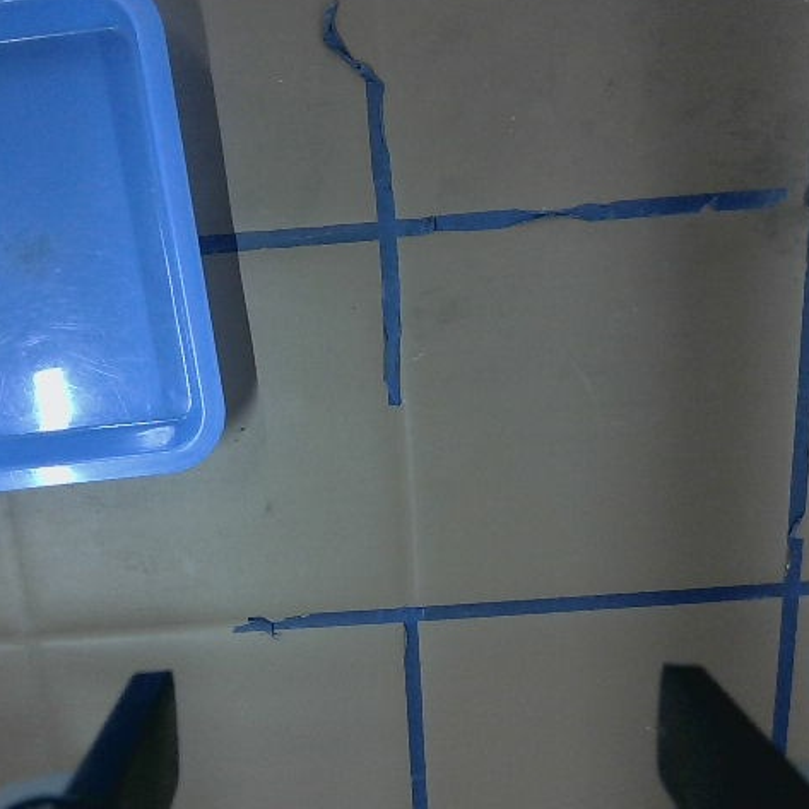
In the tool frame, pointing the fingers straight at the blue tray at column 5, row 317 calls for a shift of 0.213 m left and 0.071 m up.
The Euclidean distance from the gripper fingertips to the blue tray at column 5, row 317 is 0.380 m.
